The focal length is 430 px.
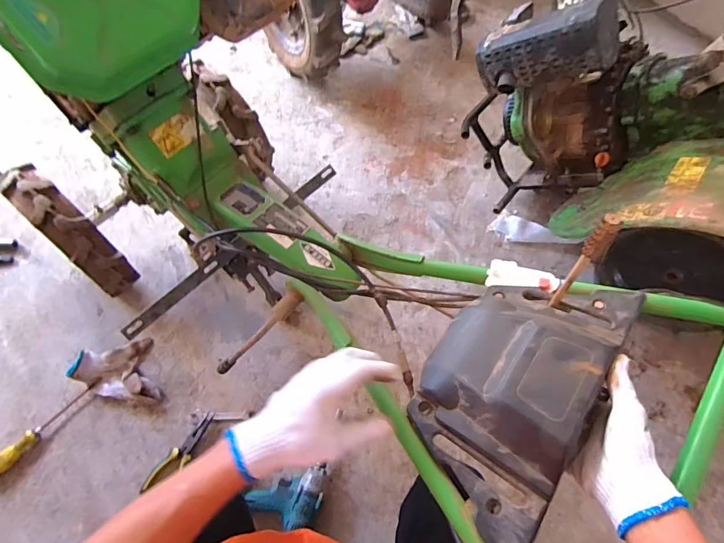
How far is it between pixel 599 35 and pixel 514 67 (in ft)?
0.51

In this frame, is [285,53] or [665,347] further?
[285,53]

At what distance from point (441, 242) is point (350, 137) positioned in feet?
1.48

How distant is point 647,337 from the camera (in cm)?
100.1

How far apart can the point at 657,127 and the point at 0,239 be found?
5.187ft

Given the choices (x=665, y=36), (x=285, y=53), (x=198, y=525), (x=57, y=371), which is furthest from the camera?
(x=665, y=36)

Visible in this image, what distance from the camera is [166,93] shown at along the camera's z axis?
2.182 feet

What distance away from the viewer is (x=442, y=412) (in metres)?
0.47

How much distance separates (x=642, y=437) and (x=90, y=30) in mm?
708

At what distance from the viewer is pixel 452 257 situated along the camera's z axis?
3.718 ft

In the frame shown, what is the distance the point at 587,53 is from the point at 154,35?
67.8 centimetres

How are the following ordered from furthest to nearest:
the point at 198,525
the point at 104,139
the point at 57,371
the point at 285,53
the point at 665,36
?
1. the point at 665,36
2. the point at 285,53
3. the point at 57,371
4. the point at 104,139
5. the point at 198,525

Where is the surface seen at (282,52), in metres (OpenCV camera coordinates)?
(-0.250, -0.696, 1.412)

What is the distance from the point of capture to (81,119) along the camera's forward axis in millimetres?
666

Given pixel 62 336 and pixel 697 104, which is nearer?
pixel 697 104

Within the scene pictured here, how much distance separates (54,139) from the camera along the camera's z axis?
4.202 ft

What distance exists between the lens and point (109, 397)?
0.91 m

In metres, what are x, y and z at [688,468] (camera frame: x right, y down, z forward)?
(0.338, 0.204, 0.423)

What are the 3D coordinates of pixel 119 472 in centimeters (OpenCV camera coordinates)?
(-48.7, 40.7, 84.8)

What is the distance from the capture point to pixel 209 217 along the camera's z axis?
719mm

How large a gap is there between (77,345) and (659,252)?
4.336 ft

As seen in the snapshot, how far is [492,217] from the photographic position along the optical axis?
118.7cm
